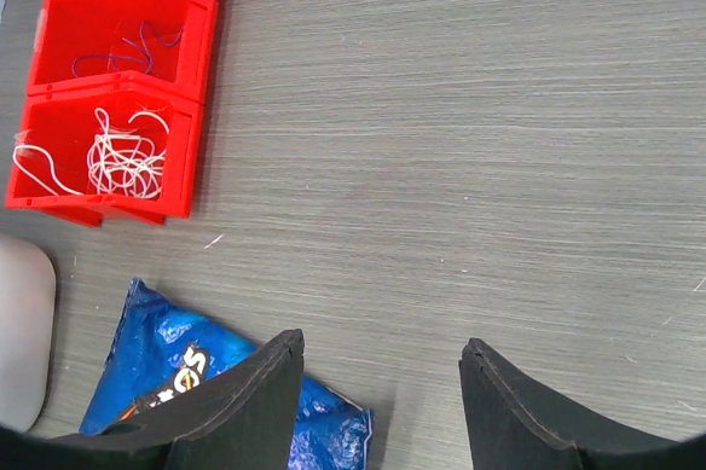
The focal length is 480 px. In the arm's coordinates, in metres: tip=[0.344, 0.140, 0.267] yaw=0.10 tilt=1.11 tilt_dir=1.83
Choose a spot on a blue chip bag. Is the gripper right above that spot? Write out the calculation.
Blue chip bag: pixel (167, 349)
Where the gripper would land: (480, 372)
Offset right in the image ≈ -0.285 m
Offset up in the image ≈ 0.023 m
Image right, in the arm's axes = (cos(yaw), sin(yaw)) = (cos(0.10), sin(0.10)) = (0.995, 0.100)
Image up, in the arm's axes = (-sin(yaw), cos(yaw)) = (-0.100, 0.995)
Move = offset right * image right + offset up * image up = -0.285 * (0.995, 0.100) + 0.023 * (-0.100, 0.995) = (-0.286, -0.006) m
Target = tip + move = (0.344, 0.140) + (-0.286, -0.006) = (0.058, 0.134) m
Length of the move = sqrt((-0.286)^2 + (-0.006)^2) = 0.286 m
Lined up (within 0.02 m)? 0.286 >= 0.02, so no
